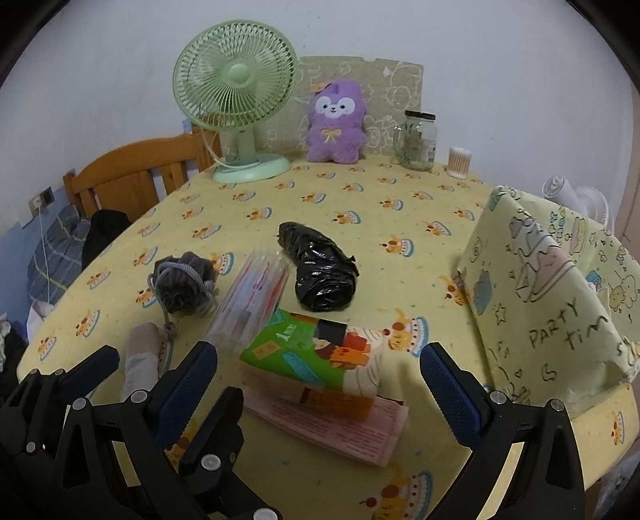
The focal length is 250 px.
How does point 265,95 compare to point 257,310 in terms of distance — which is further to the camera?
point 265,95

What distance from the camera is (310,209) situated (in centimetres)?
32.8

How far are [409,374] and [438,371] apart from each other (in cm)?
6.1

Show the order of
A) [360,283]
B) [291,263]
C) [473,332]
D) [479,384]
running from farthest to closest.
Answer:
[291,263], [360,283], [473,332], [479,384]

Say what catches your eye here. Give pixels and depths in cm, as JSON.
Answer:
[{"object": "grey pouch", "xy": [184, 284], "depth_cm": 16.8}, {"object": "purple plush", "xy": [336, 124], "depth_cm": 46.9}]

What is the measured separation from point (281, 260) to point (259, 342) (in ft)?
0.362

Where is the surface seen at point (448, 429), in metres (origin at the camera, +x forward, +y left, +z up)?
(0.109, -0.077, -0.091)

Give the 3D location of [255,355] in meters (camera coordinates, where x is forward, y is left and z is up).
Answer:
(0.119, 0.032, -0.041)

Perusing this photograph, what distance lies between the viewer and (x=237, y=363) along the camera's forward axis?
0.151 metres

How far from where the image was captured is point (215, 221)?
1.023 feet

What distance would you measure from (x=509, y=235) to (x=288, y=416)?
0.170 meters

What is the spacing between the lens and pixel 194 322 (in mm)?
177

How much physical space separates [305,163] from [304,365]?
0.519 meters

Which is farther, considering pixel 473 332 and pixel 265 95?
pixel 265 95

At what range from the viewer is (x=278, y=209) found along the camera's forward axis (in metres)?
0.333

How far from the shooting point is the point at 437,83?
43.5 centimetres

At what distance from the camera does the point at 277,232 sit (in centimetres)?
28.1

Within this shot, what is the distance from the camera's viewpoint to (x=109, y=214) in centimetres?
57.4
